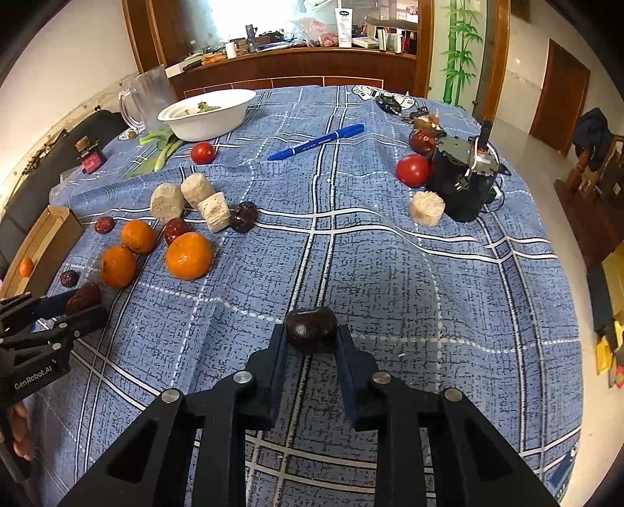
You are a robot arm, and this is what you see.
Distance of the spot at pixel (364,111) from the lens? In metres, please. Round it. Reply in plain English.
I'd estimate 0.30 metres.
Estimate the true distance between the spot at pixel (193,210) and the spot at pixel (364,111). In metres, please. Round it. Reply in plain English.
They're about 0.29 metres apart.
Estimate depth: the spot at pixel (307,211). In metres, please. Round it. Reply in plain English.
It's roughly 0.18 metres from the lens.
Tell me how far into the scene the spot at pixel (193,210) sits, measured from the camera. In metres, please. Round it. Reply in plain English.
Around 0.21 metres.
